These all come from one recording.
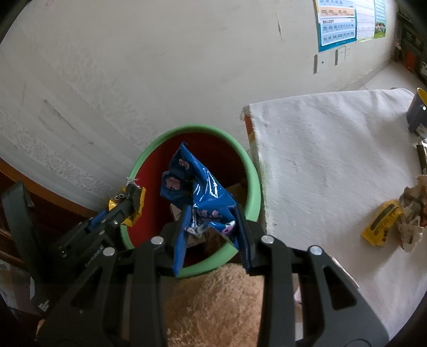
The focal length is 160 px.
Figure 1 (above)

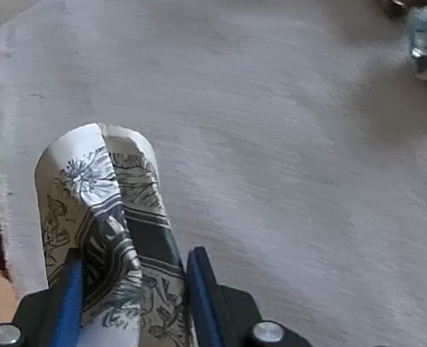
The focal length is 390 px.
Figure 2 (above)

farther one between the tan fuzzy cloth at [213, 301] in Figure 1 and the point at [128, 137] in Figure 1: the point at [128, 137] in Figure 1
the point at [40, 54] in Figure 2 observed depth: 33.7 cm
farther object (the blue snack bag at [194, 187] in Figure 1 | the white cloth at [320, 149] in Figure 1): the white cloth
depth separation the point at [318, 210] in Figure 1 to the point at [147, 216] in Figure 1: 13.5 cm
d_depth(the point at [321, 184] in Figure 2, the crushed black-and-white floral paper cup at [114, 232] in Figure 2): 12.1 cm
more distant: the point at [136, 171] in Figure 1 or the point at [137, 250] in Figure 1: the point at [136, 171] in Figure 1
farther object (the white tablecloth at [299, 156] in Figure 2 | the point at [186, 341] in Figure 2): the white tablecloth at [299, 156] in Figure 2
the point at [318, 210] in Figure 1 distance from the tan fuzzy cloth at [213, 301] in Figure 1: 16.4 cm
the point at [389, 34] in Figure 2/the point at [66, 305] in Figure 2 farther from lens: the point at [389, 34] in Figure 2
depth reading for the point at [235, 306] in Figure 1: 10.2 cm
